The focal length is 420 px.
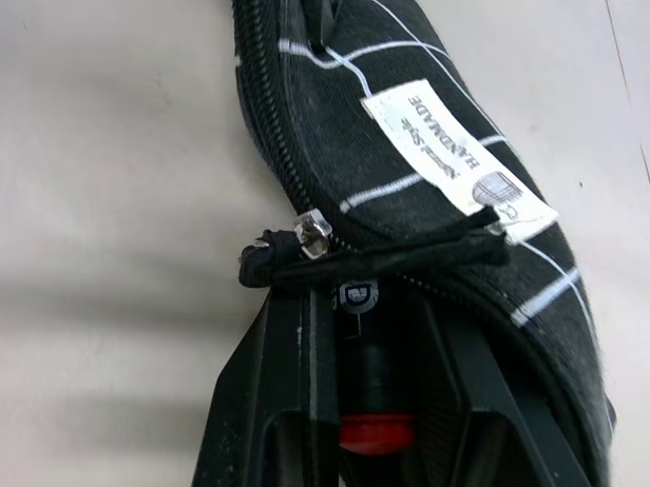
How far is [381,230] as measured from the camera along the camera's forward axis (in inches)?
2.93

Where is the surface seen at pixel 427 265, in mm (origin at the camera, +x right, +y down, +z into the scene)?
(17, 4, 69)

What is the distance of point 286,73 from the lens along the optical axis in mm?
84

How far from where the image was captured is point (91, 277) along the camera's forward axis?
0.369 ft

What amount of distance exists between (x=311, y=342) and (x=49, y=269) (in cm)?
8.4

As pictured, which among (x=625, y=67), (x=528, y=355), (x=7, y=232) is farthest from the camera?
(x=625, y=67)

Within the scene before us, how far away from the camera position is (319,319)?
69mm

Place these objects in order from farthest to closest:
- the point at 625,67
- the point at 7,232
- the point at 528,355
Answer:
the point at 625,67
the point at 7,232
the point at 528,355

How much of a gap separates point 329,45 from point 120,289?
8.6 cm

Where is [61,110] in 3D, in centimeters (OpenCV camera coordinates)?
(-7.7, -3.9, 11.8)

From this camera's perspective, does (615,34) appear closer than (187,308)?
No

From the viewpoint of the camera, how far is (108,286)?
0.114m

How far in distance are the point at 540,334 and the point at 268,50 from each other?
7.3cm

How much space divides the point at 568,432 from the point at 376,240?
4.4 cm

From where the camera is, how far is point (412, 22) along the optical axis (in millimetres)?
127

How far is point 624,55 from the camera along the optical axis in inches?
12.35

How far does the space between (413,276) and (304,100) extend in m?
0.043

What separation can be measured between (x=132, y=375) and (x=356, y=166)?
3.27 inches

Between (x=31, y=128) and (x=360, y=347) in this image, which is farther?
(x=31, y=128)

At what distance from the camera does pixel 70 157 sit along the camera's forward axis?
0.382ft

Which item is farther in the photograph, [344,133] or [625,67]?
[625,67]

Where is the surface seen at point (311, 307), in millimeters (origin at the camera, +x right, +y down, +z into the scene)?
(-2, 11, 71)

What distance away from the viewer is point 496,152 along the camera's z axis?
3.65 inches
